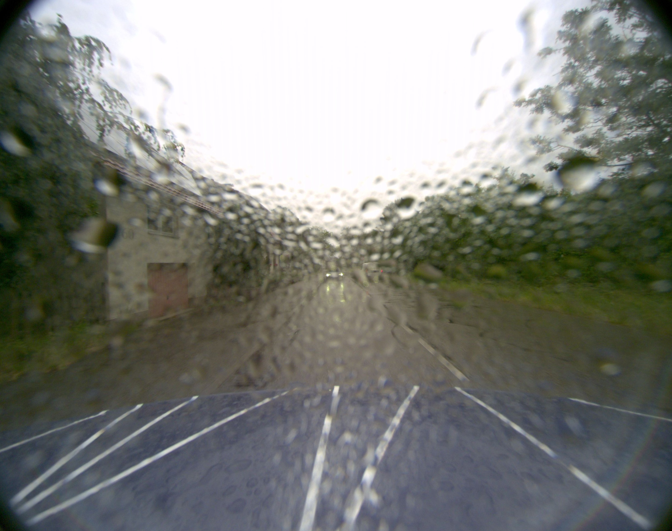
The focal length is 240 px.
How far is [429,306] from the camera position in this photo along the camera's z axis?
29.8ft

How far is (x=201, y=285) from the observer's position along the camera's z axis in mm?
10305

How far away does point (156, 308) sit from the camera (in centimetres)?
811

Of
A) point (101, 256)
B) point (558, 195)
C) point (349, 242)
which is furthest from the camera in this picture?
point (349, 242)

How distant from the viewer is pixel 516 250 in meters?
11.9

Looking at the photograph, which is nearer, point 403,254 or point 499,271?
point 499,271

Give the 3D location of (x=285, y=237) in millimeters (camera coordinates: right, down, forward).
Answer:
(-10759, -6327, 48924)

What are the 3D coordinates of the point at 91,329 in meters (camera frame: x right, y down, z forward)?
(-5.97, 1.49, 5.72)

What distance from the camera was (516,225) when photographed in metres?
11.1

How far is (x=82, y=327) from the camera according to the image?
17.6 feet

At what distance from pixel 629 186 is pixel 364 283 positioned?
15043mm

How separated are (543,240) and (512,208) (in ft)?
8.07

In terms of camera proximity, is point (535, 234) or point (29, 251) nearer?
point (29, 251)

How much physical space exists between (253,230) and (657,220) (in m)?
13.5

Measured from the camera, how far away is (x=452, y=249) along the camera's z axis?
17274 millimetres

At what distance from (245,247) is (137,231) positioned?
4032 mm

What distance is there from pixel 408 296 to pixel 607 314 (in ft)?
22.0

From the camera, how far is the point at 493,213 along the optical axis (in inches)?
507

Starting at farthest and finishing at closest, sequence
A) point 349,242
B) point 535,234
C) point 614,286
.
point 349,242 → point 535,234 → point 614,286

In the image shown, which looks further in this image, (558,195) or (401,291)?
(401,291)

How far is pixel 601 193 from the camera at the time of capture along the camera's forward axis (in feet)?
25.7

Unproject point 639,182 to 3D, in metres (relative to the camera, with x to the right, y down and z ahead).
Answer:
(9.76, -2.77, 7.62)

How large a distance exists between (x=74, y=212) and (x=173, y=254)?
13.7ft
